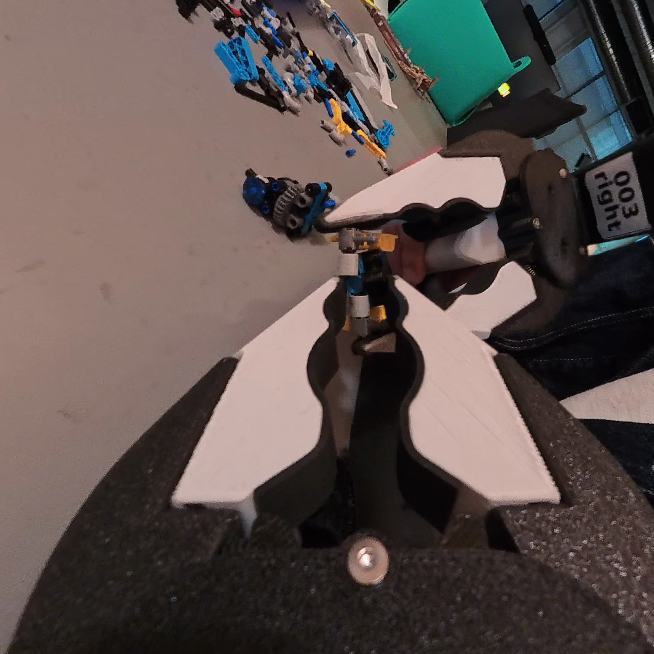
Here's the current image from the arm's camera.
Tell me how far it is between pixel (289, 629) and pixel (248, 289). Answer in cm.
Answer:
17.7 cm
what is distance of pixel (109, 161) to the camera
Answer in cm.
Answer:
18.2 cm
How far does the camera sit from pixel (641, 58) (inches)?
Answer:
154.8 in
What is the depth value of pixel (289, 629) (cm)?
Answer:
4.7 cm
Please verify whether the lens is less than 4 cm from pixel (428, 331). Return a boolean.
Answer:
false
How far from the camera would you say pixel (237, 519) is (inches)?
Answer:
2.5 in
